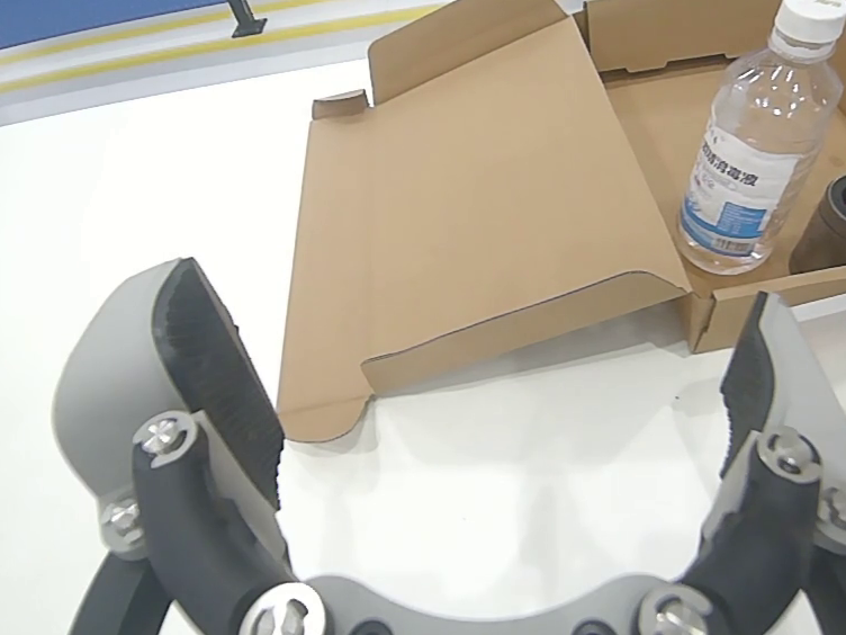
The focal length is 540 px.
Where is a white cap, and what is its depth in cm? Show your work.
Pixel: (810, 18)
Endpoints: (777, 11), (839, 34)
Apparent span = √((839 - 777)² + (34 - 11)²) = 66 px
Real span ≈ 3.0 cm
Depth = focal length × real span / apparent span = 540 × 3.0 / 66 = 24.5 cm
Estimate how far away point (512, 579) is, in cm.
28.3
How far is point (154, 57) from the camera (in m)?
2.338
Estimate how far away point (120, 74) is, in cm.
234.9
